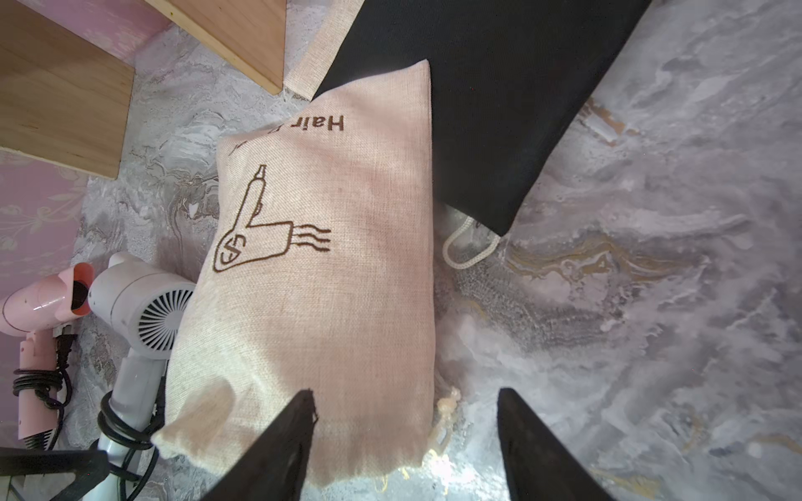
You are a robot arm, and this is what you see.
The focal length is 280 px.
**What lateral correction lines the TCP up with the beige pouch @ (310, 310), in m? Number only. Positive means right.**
-0.044

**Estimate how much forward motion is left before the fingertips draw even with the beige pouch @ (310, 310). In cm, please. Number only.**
4.3

